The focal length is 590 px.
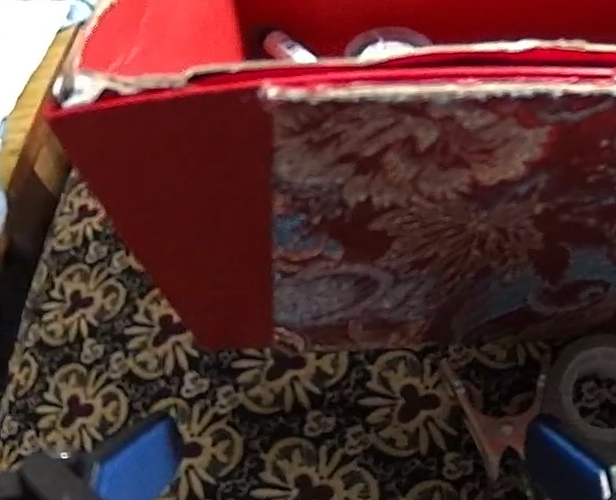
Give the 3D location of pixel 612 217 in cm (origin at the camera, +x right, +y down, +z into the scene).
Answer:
(8.0, -0.9, 14.0)

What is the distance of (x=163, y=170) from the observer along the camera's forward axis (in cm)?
13.5

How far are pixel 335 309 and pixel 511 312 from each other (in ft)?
0.20

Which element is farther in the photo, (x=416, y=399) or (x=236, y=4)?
(x=236, y=4)

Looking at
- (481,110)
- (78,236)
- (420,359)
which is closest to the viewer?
(481,110)

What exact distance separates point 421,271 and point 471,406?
0.183ft

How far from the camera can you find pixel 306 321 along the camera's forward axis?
19.6 cm

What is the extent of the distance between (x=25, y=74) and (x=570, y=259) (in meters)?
0.37

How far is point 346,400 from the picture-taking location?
0.685 ft

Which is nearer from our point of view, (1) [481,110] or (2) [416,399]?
(1) [481,110]

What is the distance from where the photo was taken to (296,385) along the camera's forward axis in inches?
8.45

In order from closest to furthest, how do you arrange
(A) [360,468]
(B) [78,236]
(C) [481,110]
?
(C) [481,110], (A) [360,468], (B) [78,236]

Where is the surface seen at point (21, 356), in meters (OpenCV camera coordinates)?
(-0.133, 0.047, 0.243)

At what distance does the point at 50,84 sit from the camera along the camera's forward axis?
0.38 m

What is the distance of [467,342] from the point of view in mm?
209

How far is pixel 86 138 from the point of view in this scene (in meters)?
0.13

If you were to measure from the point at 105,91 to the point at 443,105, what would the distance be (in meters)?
0.07

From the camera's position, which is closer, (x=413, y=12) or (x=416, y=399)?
(x=416, y=399)

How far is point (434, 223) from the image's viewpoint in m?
0.15

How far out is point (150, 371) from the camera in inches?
8.89

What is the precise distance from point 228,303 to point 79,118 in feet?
0.28

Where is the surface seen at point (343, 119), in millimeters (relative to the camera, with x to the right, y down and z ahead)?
(7, -26, 115)

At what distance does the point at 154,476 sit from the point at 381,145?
8.8cm
